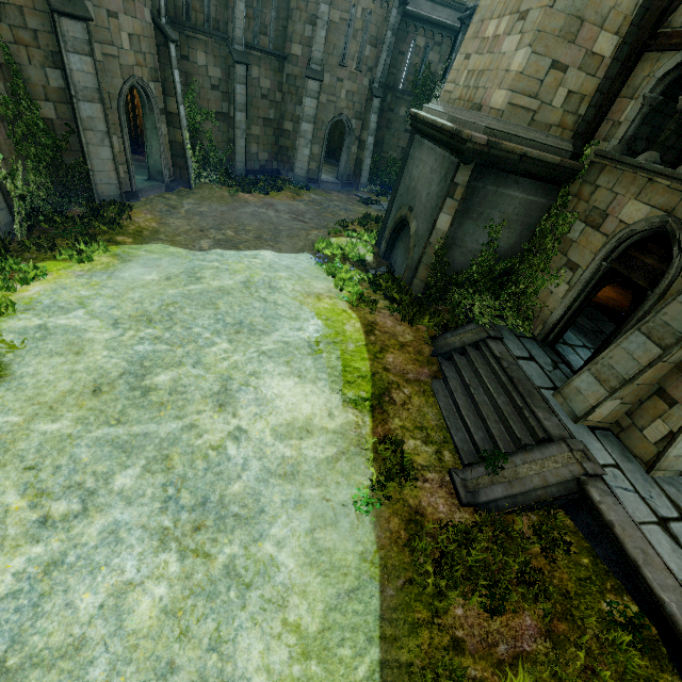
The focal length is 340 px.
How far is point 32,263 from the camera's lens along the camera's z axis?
27.1 feet

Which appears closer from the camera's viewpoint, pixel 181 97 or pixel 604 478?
pixel 604 478

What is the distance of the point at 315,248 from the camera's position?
13.0 metres

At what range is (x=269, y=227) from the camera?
1434cm

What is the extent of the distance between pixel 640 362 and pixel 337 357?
19.2ft

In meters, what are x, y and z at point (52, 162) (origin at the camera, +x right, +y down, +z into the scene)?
(-9.65, -5.97, 11.41)

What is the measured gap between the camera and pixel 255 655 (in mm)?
4035

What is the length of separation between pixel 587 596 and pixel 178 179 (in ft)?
62.8

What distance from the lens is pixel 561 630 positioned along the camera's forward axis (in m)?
4.81

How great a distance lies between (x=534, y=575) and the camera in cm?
530

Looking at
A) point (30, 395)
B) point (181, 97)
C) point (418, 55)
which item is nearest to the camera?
point (30, 395)

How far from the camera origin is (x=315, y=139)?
20.5 metres

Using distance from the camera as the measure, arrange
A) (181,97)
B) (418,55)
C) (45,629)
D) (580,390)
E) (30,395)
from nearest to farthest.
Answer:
(45,629), (30,395), (580,390), (181,97), (418,55)

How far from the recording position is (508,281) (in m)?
10.6

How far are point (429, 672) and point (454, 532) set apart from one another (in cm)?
184

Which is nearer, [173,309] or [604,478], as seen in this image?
[604,478]

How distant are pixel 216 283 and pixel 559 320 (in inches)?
361

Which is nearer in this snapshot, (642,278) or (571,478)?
(571,478)

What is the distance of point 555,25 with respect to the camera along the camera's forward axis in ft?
23.9

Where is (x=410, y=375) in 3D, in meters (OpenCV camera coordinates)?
(1.73, 0.86, 8.45)

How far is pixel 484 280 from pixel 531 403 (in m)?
4.69

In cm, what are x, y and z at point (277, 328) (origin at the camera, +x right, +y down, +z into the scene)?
(-156, -30, 841)

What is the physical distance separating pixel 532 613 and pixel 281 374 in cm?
564
